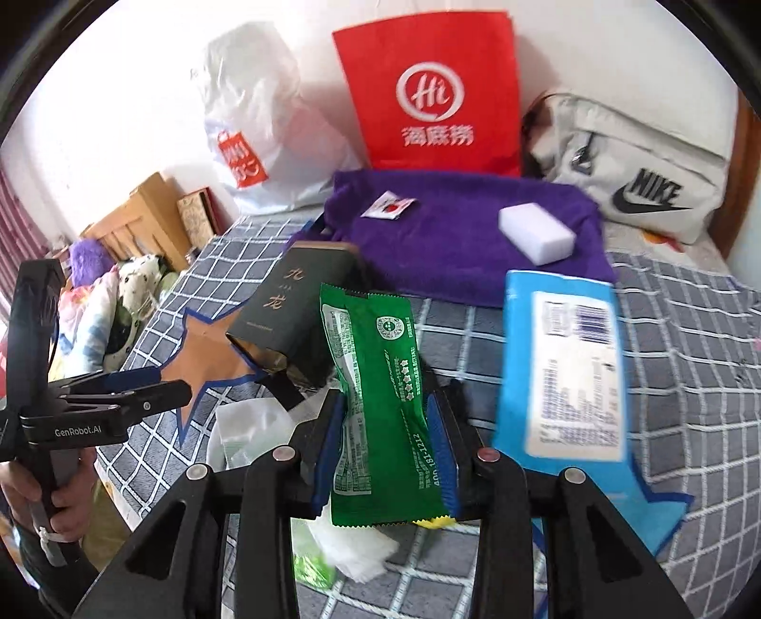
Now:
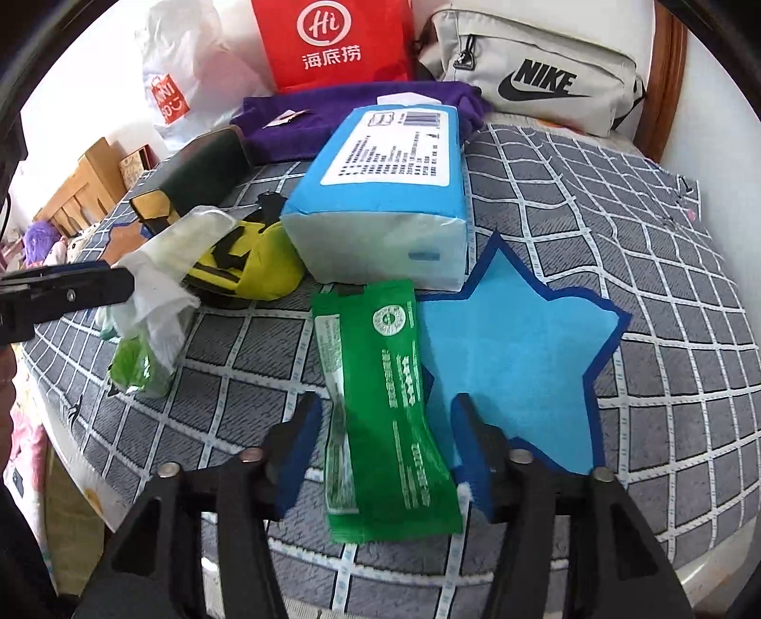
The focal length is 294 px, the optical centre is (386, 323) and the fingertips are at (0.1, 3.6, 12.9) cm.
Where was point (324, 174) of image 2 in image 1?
[525, 432]
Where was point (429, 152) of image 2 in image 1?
[609, 403]
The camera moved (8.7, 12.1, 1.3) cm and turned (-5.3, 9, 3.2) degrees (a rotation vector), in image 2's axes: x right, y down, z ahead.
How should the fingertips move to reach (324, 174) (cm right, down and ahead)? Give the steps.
Match in image 1: (525, 432)
Lens distortion: too large to triangulate
Depth ≈ 13.9 cm
Right of the camera ≈ -3.3 cm
Down from the camera ≈ -7.9 cm
Offset = (right, down, depth) − fingertips = (-3.3, -7.9, 13.9) − (0.1, 3.6, 12.9) = (-3.4, -11.5, 1.0) cm
If I closed now, would that point be between the fingertips? no
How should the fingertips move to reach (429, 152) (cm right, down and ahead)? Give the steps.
Match in image 1: (609, 403)
Lens distortion: too large to triangulate
Depth ≈ 14.1 cm
Right of the camera ≈ 2.4 cm
Down from the camera ≈ -9.4 cm
Offset = (right, down, depth) − fingertips = (2.4, -9.4, 14.1) − (0.1, 3.6, 12.9) = (2.3, -13.0, 1.2) cm
If I closed now, would that point be between the fingertips? no
